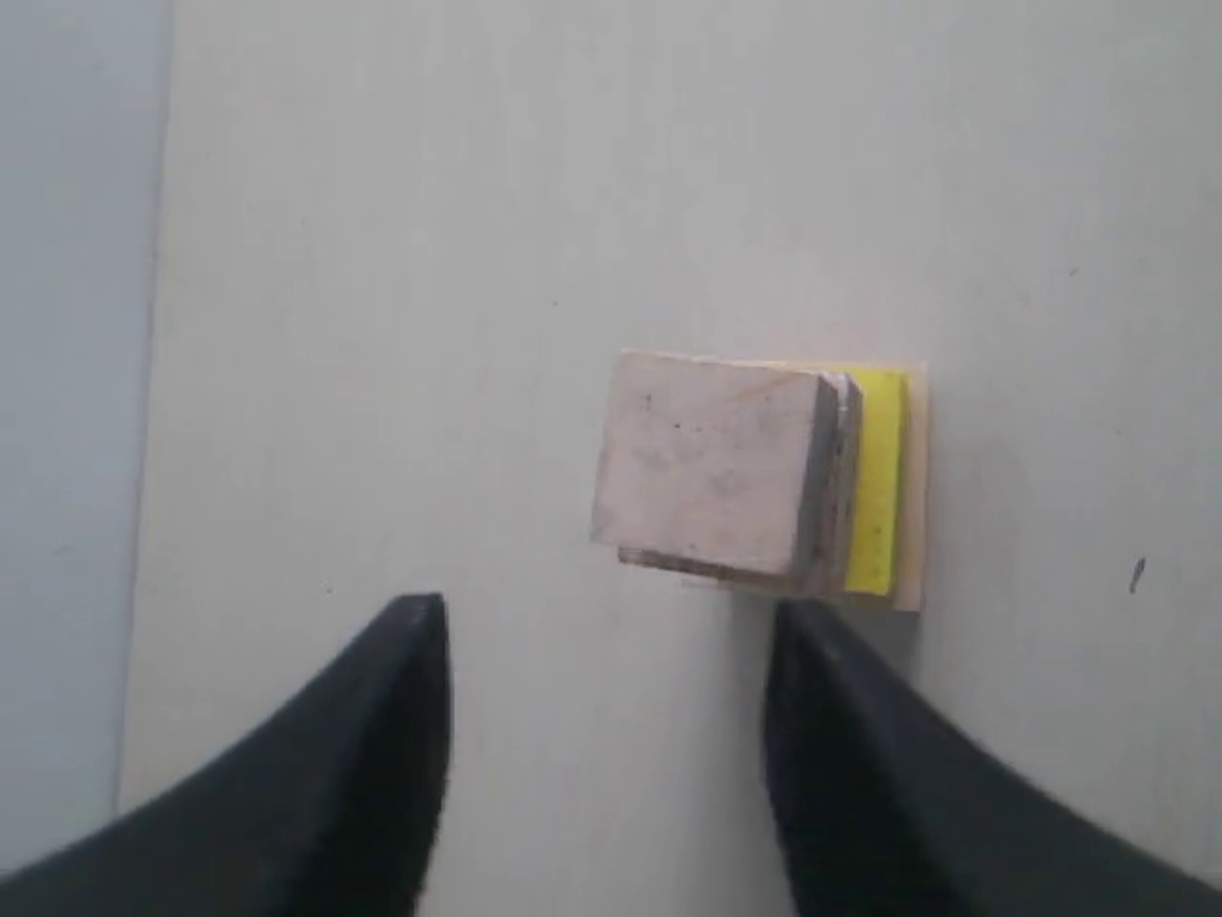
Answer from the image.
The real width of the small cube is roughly two inches.
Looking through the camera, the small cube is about seven inches away.
